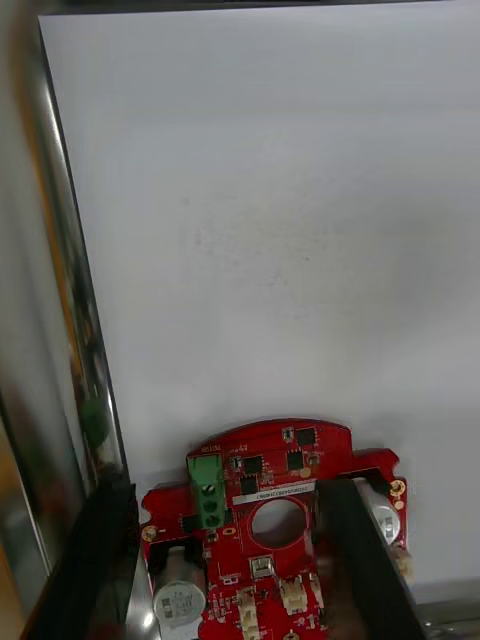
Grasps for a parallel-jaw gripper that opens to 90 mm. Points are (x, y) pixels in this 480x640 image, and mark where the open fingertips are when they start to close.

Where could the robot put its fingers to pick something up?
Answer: [[156, 490], [256, 476]]

